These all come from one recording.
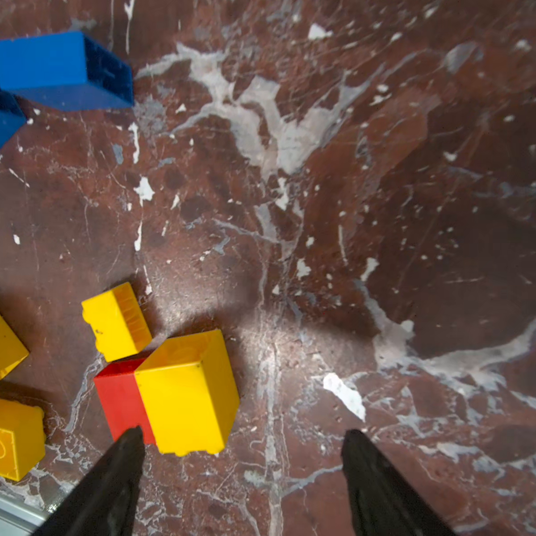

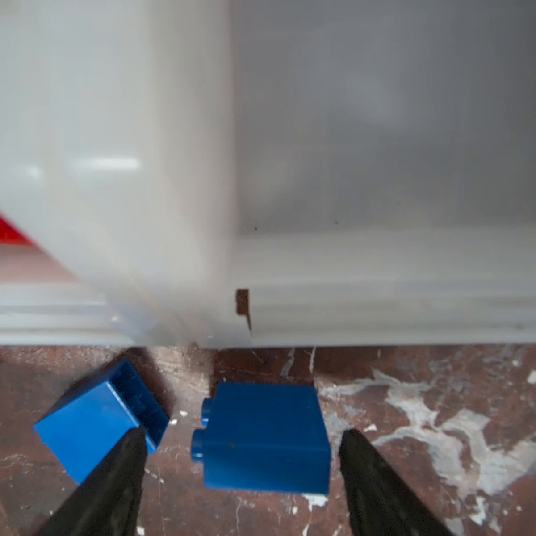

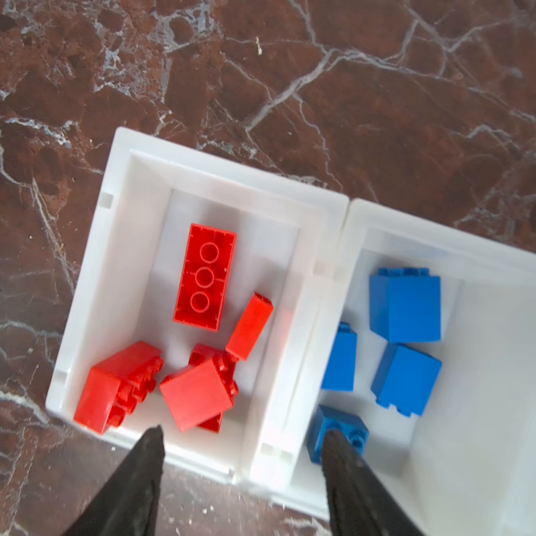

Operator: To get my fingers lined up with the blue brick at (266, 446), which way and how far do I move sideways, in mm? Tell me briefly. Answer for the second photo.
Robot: Something like 9 mm to the right.
